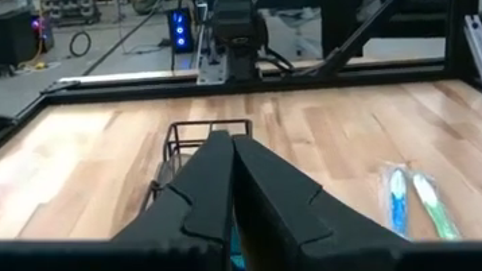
the toothbrush located at (443,223) z-depth: 39.7 cm.
Fingers up or down in cam image for the toothbrush located at (443,223): Down.
the toothbrush located at (443,223) lateral position vs fingertips: 22.1 cm right.
